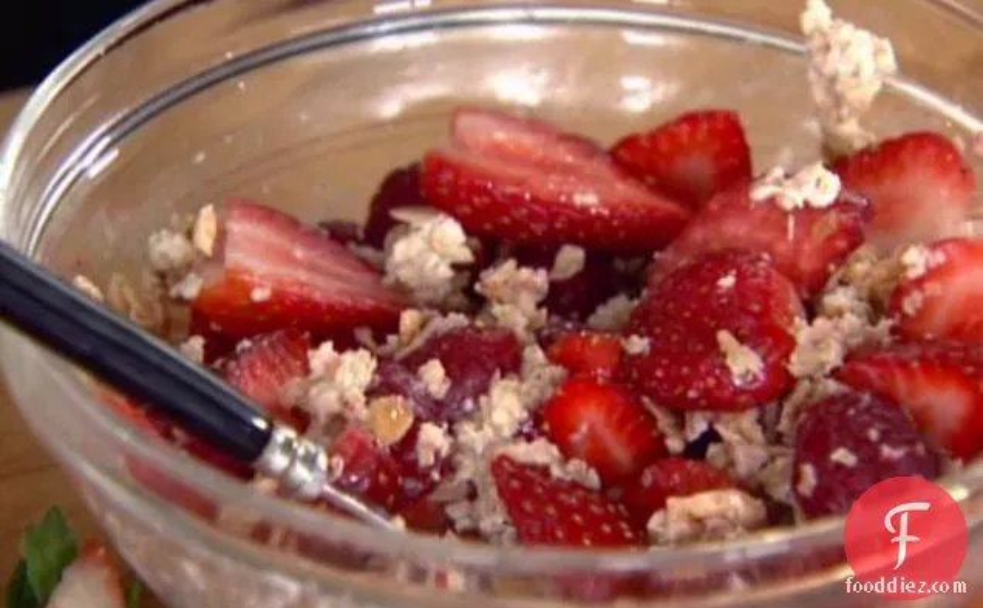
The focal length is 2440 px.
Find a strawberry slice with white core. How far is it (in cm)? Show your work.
Location: (549, 203)
Edge pixels: (422, 181), (682, 228)
Span in pixels = √((682 - 422)² + (228 - 181)²) = 264 px
Actual span ≈ 4.0 cm
Distance = focal length · actual span / span in pixels = 2440 · 4.0 / 264 = 37.0 cm
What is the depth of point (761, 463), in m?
0.329
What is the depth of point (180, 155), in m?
0.391
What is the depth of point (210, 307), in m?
0.357
